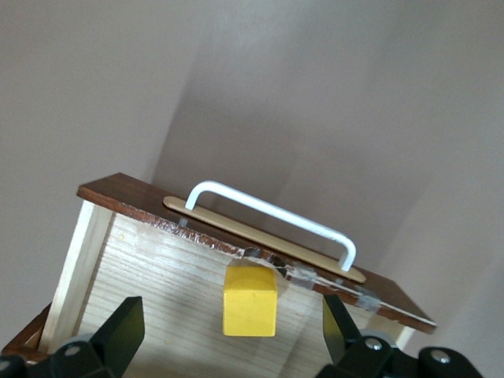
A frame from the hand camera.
Input: xyz of the handle relative to the camera, in millimeters, axes x right, y down, z forward.
Output: (-35, -3, 271)
